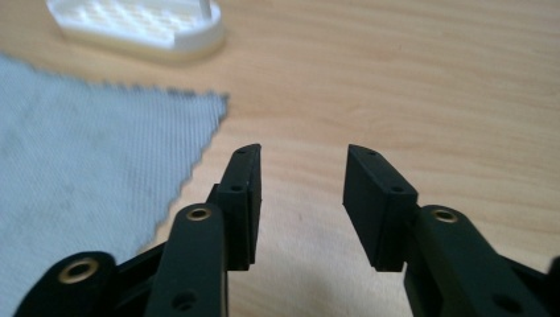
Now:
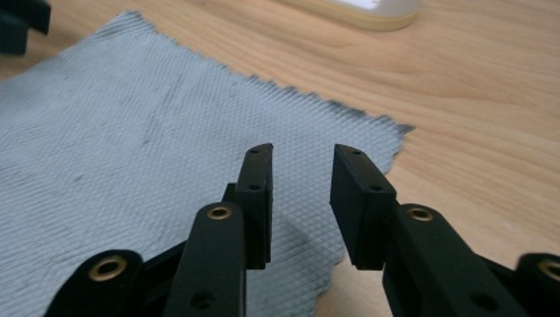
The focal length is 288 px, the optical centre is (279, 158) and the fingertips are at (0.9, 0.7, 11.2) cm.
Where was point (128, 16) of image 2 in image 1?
out of view
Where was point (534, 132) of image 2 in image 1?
[301, 139]
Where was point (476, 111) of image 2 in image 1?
[257, 128]
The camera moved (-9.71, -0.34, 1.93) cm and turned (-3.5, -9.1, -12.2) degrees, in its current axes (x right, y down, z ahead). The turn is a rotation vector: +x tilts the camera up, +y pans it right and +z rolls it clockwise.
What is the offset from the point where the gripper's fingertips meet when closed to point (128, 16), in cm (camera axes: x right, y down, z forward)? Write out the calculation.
Match in image 1: out of view, so can't triangulate
Estimated depth ≈ 22.2 cm
Right of the camera ≈ -11.7 cm
Down from the camera ≈ -11.1 cm
Offset = (right, down, depth) - fingertips = (-11.7, -11.1, 22.2) - (0.9, 0.7, 11.2) = (-12.6, -11.8, 11.0) cm
Is that point where the fingertips would close? no
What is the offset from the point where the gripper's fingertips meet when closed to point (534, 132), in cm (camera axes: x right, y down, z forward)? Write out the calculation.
Match in image 1: (301, 139)
Lens distortion: small
With the camera's turn undone = (301, 139) rotated by (3.5, 9.1, 12.2) degrees = (353, 131)
Disparity in x = 353 - 534 = -181 px
Pixels from centre = 353 - 279 = 74 px
Depth = (focal length * move right - pixels from centre * move ahead) / disparity = (288 * (-9.71) - 74 * 1.93) / (-181) = (-2796.48 - 142.82) / (-181) = -2939.3 / (-181) = 16.2 cm
Right of the camera ≈ 14.5 cm
Down from the camera ≈ -1.5 cm
Offset = (right, down, depth) - fingertips = (14.5, -1.5, 16.2) - (0.9, 0.7, 11.2) = (13.6, -2.2, 5.0) cm
Is that point where the fingertips would close? no
